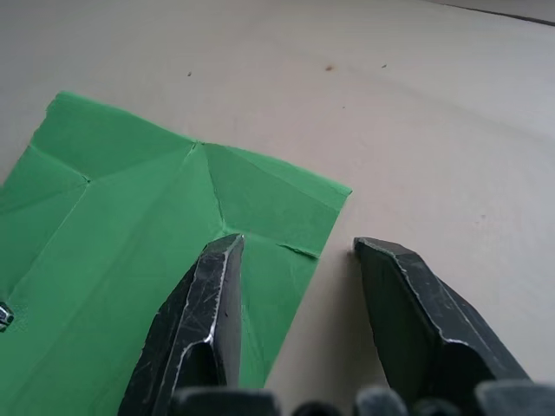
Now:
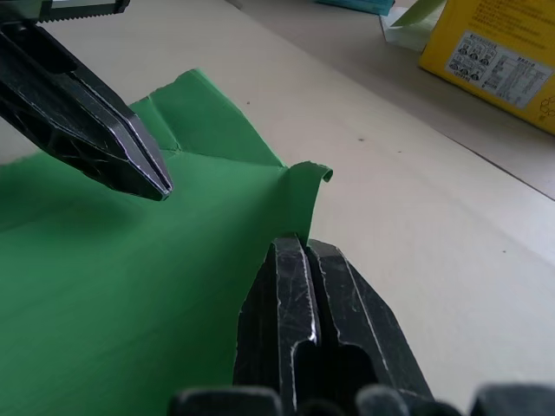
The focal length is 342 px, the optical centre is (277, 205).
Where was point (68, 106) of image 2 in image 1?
out of view
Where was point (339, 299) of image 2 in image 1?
on the gripper
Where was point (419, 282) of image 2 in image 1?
hidden
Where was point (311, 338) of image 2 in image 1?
on the gripper
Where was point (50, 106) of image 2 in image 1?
out of view
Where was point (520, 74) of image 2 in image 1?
out of view
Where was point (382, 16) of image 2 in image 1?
out of view
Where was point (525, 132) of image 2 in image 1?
out of view
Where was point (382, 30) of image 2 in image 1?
out of view
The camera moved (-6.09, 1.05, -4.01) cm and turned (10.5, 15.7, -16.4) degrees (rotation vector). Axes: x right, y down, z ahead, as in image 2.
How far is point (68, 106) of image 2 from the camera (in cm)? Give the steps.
In image 1: out of view, so can't triangulate
Depth by eye ≈ 11.5 cm
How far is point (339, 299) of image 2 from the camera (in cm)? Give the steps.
In image 1: it moves with the camera, so can't triangulate
Depth by eye ≈ 6.6 cm
